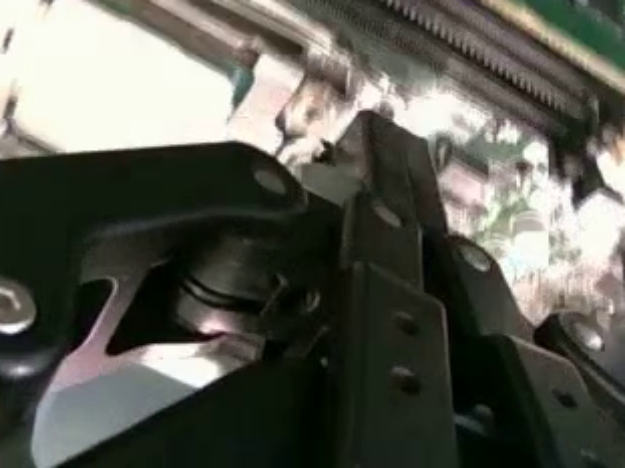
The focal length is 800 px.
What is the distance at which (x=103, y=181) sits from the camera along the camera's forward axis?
0.095 meters

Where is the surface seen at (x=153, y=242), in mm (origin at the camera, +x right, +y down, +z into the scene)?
(-19, 1, 97)

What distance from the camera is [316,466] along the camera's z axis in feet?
0.236

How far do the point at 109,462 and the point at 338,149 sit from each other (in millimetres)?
90

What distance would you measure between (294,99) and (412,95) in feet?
0.078

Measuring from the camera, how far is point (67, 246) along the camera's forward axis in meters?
0.083

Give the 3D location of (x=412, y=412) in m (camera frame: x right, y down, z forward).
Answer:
(0.010, 0.017, 0.078)

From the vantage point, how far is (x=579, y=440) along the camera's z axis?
0.274 feet

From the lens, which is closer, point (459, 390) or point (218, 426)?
point (218, 426)

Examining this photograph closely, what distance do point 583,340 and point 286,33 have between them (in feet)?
0.257

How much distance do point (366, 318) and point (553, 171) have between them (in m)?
0.076

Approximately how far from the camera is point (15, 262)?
0.078 meters

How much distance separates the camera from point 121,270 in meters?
0.096

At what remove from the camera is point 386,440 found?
0.072 m

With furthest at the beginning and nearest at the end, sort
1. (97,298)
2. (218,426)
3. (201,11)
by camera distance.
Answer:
(201,11), (97,298), (218,426)

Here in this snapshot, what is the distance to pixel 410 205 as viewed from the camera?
125 mm

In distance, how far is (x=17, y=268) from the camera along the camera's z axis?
77 millimetres

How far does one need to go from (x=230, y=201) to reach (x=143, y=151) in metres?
0.013

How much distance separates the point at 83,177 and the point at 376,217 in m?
0.043

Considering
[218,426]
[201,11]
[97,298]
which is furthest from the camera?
[201,11]

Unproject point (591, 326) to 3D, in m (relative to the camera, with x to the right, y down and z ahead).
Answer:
(0.042, 0.014, 0.121)

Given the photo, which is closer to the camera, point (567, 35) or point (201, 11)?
point (567, 35)
